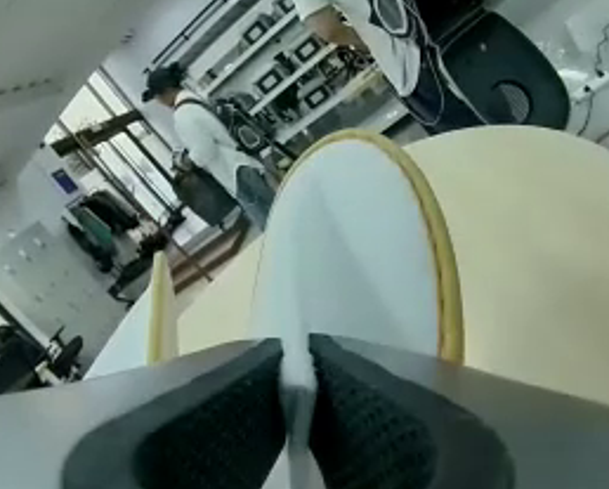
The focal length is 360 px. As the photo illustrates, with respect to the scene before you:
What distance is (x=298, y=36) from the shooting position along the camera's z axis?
9.283 ft

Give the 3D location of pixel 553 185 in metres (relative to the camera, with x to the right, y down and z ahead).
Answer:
(0.295, -0.057, 0.371)

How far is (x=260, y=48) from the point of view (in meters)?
2.934

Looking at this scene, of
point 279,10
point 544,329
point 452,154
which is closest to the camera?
point 544,329

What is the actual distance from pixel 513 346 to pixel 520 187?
21.9 cm

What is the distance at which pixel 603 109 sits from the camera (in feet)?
4.614

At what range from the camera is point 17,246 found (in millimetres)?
3895

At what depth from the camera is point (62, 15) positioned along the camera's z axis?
2.502m

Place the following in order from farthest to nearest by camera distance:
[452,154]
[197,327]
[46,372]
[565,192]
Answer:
[46,372]
[197,327]
[452,154]
[565,192]

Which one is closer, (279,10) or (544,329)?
(544,329)

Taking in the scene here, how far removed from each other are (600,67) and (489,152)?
1.975 metres

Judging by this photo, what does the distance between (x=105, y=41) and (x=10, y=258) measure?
290.9 centimetres

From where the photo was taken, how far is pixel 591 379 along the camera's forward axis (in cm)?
22.2

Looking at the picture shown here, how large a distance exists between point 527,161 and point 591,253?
7.64 inches

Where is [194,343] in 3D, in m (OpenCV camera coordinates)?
(-0.234, 0.220, 0.769)

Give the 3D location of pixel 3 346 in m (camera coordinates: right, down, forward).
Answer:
(-1.700, 0.675, 1.726)

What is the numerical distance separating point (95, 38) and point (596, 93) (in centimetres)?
464.0

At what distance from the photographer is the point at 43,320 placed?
3.885 metres

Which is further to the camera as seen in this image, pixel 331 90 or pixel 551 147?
pixel 331 90

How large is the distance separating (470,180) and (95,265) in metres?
5.743

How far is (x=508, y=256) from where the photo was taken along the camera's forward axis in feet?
1.186

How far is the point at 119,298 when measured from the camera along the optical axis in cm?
506.4

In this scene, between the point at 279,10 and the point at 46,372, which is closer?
the point at 46,372
